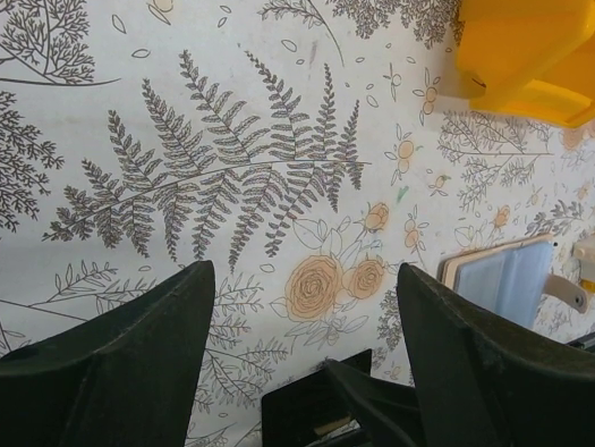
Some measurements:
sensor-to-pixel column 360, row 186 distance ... 10 inches.
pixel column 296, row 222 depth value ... 9 inches.
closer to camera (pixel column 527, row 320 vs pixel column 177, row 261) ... Pixel column 177, row 261.
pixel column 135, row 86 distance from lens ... 7 inches.
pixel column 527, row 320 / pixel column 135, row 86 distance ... 15 inches.
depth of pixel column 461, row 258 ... 13 inches.
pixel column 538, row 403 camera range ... 2 inches.
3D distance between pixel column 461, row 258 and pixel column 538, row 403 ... 11 inches.
